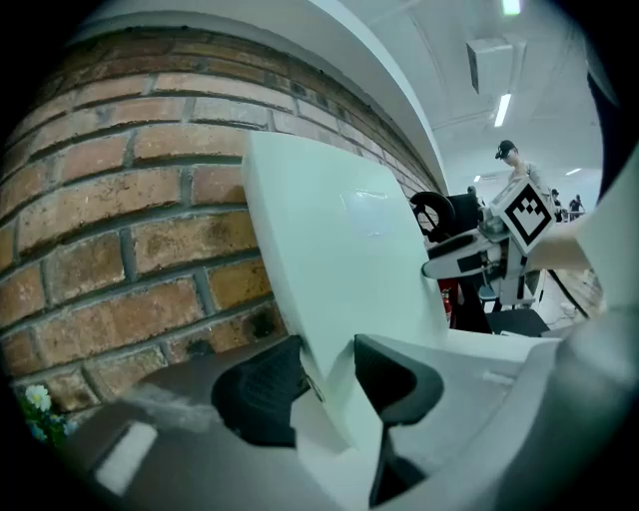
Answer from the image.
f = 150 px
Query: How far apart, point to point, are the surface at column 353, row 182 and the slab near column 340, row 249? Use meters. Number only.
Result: 0.067
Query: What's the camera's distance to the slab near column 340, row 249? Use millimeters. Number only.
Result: 111
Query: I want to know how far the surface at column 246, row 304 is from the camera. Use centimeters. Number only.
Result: 15.8
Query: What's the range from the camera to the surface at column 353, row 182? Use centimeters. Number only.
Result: 12.8
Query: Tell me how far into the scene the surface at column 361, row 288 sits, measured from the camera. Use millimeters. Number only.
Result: 113
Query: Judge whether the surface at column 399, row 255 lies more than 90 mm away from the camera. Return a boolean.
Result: true
